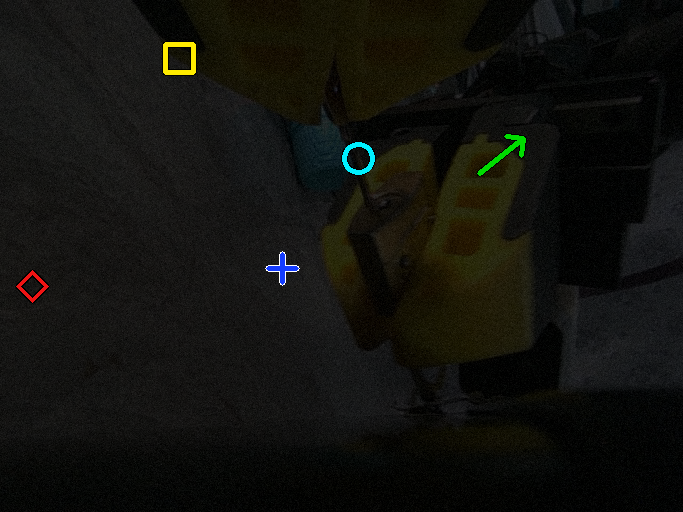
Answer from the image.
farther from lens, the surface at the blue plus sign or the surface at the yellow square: the surface at the blue plus sign
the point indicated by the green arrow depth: 100 mm
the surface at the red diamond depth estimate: 80 mm
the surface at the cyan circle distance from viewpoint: 98 mm
